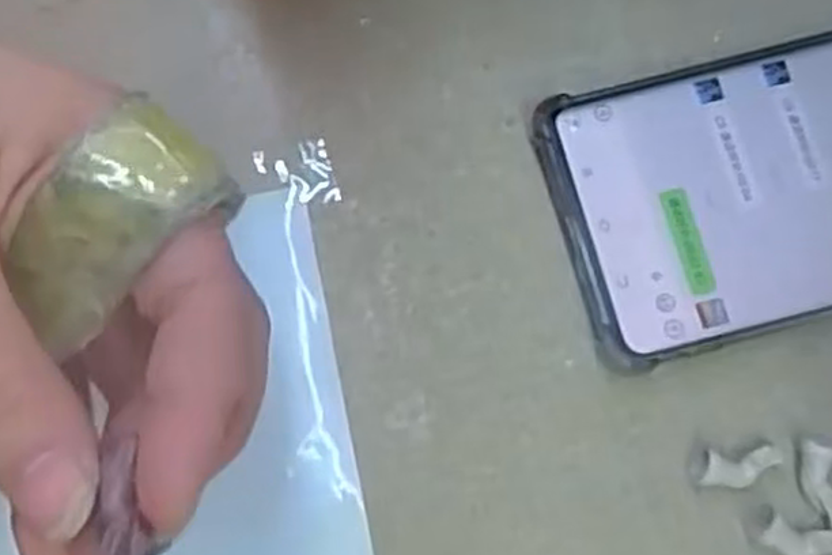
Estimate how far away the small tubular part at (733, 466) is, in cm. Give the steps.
Edge pixels: (693, 472), (784, 462)
True span ≈ 2.3 cm
Apparent span = √((784 − 693)² + (472 − 462)²) = 92 px
Focal length ≈ 950 px
Depth = focal length × true span ÷ apparent span = 950 × 2.3 ÷ 92 = 23.8 cm
